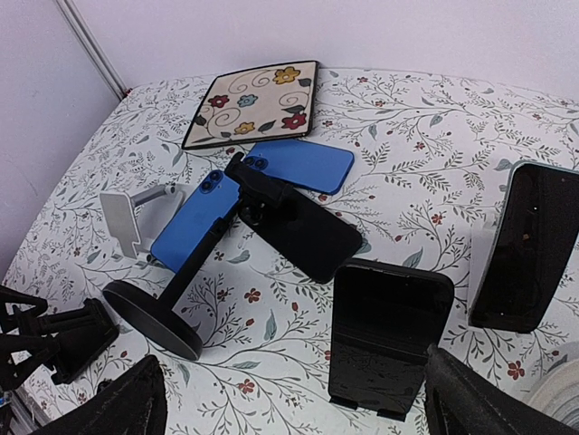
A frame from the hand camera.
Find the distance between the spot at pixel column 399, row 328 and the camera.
Around 171 mm.
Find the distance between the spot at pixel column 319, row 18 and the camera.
Around 448 mm.
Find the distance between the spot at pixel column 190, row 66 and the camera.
Around 619 mm.
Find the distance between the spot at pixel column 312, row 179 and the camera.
Around 377 mm.
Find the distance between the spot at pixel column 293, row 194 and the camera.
Around 370 mm.
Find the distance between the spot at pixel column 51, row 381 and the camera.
Around 301 mm.
